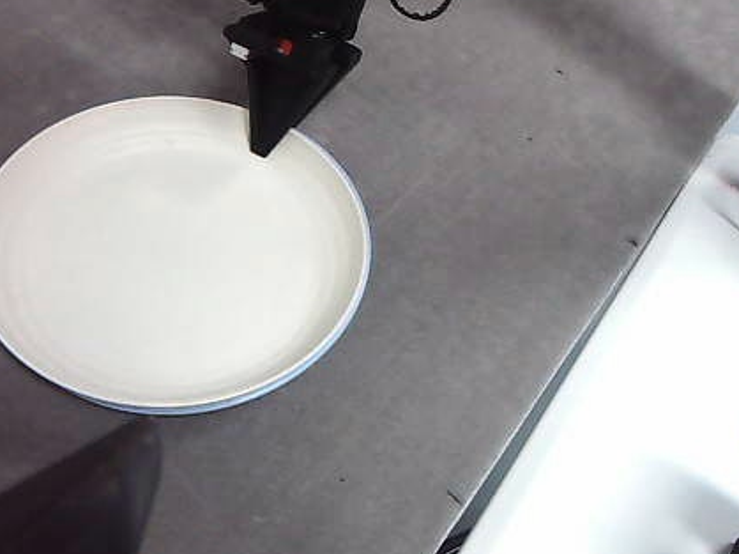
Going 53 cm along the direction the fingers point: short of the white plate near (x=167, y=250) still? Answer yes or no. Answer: No
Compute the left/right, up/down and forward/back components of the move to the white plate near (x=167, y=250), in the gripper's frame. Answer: Left: 17.2 cm / down: 9.7 cm / forward: 33.1 cm
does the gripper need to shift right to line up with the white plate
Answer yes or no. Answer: No
